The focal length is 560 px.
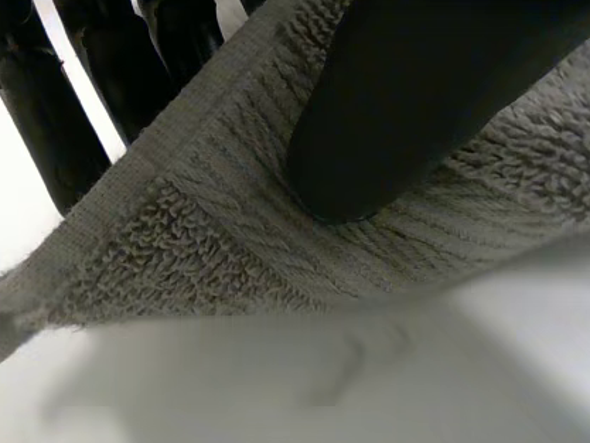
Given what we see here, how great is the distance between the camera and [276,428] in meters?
0.13

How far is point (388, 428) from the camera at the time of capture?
0.12 meters

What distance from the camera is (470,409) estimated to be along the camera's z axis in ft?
0.40

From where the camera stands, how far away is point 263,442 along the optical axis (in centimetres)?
12.7

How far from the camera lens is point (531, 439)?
0.12 meters

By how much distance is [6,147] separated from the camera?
267 millimetres

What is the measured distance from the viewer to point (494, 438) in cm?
11.6

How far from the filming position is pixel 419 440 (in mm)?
119
